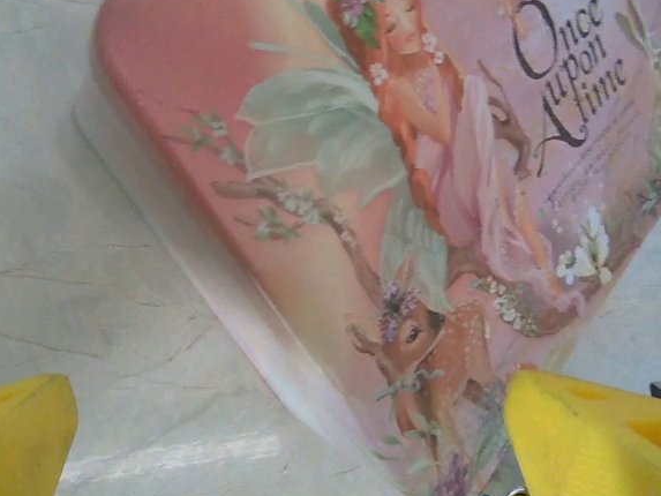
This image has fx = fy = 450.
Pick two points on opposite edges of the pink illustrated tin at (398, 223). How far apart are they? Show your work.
Actual size ≈ 22.1 cm
Endpoints: (151, 223), (653, 223)
Size in pixels = 653 - 151 = 502 px
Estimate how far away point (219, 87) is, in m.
0.10
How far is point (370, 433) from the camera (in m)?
0.12
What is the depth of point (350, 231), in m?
0.12
